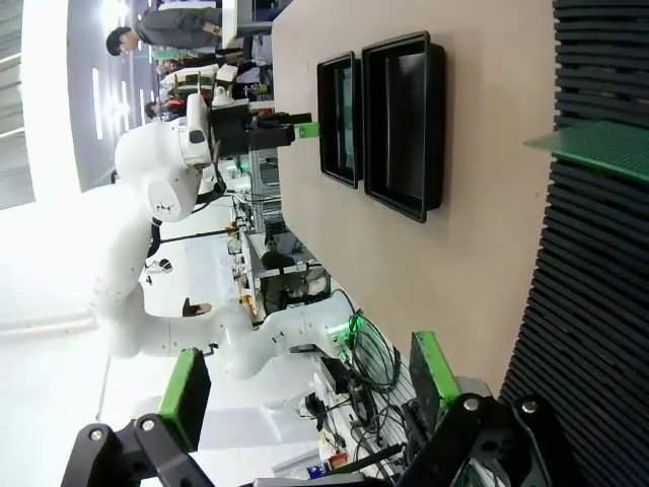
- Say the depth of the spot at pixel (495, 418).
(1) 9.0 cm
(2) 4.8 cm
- 1
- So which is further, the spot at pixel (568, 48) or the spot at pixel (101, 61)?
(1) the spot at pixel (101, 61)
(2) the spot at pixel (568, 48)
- 1
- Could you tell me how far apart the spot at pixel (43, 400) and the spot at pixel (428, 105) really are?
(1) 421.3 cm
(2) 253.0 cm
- 1
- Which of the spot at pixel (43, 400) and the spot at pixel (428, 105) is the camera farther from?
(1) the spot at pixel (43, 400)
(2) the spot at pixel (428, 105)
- 1
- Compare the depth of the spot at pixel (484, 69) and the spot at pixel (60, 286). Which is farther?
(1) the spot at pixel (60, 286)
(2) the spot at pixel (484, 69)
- 1
